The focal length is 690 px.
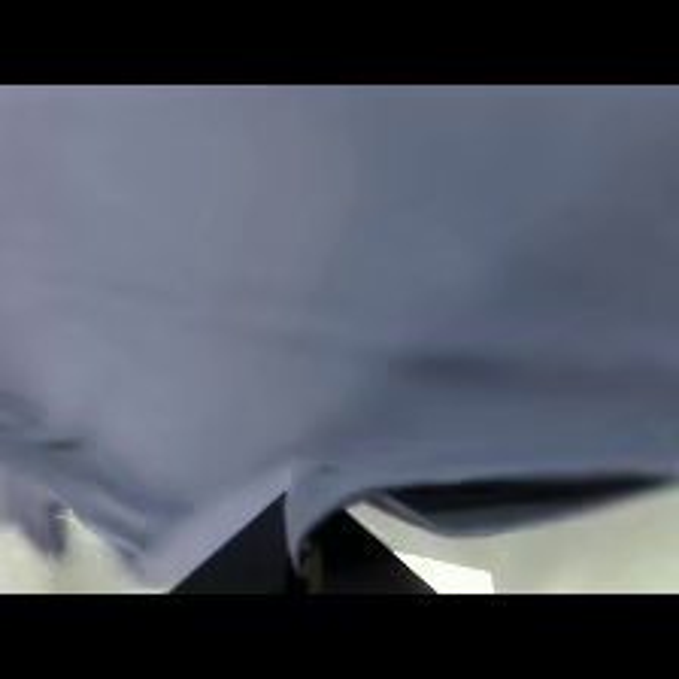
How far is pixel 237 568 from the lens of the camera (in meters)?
0.139

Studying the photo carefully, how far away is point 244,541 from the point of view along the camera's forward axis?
15.6cm

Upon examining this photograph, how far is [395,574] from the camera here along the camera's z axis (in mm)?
139

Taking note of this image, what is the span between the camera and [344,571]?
0.143 metres

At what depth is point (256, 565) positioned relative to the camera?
141mm
